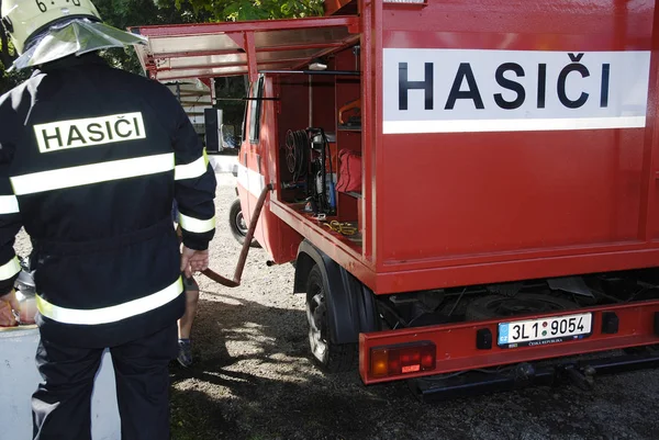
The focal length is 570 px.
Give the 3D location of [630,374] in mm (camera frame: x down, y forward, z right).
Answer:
(1049, 3852, 2042)

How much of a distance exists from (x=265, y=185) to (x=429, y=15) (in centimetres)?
305

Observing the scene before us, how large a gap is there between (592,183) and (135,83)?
2.18 m

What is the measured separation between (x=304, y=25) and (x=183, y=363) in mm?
2531

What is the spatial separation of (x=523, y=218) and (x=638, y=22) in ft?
3.57

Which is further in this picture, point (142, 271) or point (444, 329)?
point (444, 329)

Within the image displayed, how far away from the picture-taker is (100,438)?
9.11ft

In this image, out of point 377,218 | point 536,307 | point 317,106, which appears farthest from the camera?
point 317,106

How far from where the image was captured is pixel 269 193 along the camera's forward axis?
5.30 m

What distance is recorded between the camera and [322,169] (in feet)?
14.1

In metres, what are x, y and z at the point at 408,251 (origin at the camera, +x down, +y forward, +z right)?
(0.15, 2.63, 0.36)

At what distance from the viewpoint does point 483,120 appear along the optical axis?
2635 mm

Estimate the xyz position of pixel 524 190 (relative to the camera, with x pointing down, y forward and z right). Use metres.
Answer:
(-0.14, 2.75, 0.94)

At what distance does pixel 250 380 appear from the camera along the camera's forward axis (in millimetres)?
3912

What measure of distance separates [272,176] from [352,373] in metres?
2.00

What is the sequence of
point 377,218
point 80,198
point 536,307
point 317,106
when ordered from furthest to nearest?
point 317,106, point 536,307, point 377,218, point 80,198

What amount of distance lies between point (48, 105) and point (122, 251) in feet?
1.85

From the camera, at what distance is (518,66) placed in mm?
2637

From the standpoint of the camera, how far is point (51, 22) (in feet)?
6.63

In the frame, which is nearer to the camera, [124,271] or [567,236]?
[124,271]

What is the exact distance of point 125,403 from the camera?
7.37ft

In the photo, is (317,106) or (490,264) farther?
(317,106)

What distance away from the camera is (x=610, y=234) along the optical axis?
2.91 metres
